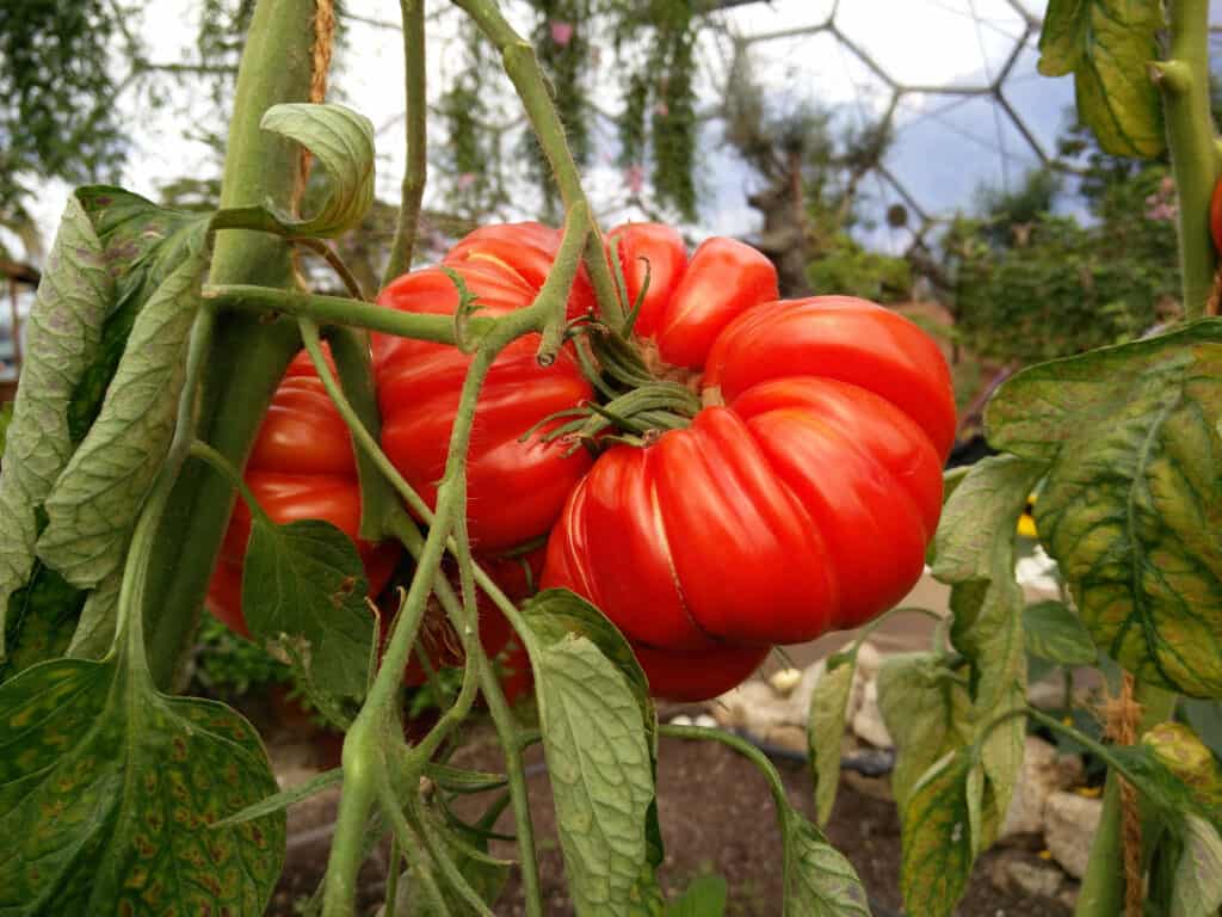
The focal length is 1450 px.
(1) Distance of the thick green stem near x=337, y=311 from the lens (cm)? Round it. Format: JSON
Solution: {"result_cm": 35}
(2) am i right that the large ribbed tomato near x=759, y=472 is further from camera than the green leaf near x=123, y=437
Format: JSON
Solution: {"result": true}
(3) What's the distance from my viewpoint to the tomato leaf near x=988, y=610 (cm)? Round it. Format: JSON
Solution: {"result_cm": 47}
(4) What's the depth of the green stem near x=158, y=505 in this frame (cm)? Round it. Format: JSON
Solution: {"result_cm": 34}
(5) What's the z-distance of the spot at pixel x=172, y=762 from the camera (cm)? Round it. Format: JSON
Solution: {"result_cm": 33}
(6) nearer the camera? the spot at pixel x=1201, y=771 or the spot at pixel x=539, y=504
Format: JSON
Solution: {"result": "spot at pixel x=539, y=504"}
